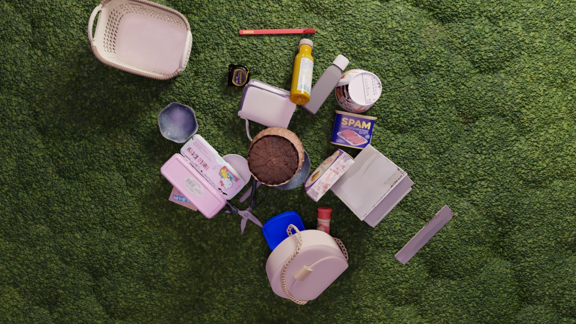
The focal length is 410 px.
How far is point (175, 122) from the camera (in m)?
1.124
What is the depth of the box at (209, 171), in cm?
114.5
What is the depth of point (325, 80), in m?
1.106
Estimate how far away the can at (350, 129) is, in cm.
115.8
